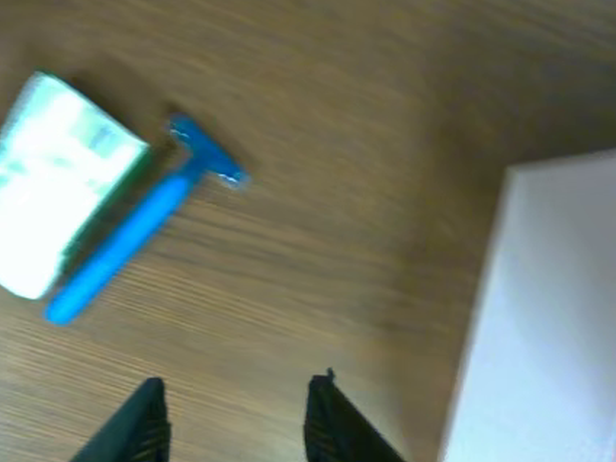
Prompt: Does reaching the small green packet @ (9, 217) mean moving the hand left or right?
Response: left

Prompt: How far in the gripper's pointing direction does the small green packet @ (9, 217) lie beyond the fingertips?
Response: 108 mm

